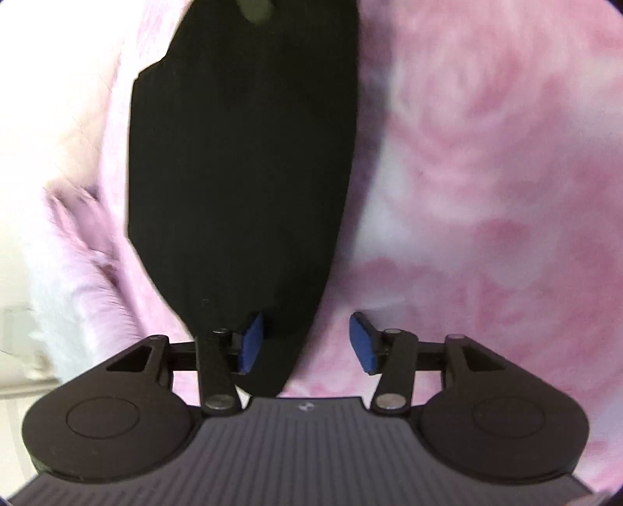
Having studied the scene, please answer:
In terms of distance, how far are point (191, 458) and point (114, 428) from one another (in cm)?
2.1

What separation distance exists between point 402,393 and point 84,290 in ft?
2.086

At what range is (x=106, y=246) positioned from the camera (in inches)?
24.50

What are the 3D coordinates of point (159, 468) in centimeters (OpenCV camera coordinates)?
(-2.8, 4.2, 4.0)

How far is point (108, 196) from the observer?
65.4 cm

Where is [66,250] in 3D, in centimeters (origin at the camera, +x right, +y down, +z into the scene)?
(-54.9, 0.0, 51.0)

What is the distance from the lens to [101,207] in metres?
0.719

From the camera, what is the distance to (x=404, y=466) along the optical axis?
0.043 metres

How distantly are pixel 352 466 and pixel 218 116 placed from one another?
0.183 metres

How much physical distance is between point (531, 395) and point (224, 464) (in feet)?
0.252

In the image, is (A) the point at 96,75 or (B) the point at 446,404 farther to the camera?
(A) the point at 96,75

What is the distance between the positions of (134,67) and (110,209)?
0.362 m

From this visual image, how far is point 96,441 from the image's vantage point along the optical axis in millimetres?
41

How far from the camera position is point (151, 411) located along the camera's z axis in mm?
54

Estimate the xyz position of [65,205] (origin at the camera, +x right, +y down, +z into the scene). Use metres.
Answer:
(-0.801, -0.150, 0.728)

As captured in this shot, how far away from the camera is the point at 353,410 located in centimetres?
6.1

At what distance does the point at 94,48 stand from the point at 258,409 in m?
1.072

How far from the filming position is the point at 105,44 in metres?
0.584

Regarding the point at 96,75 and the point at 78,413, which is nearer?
the point at 78,413

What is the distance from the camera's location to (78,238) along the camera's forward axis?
0.588 meters
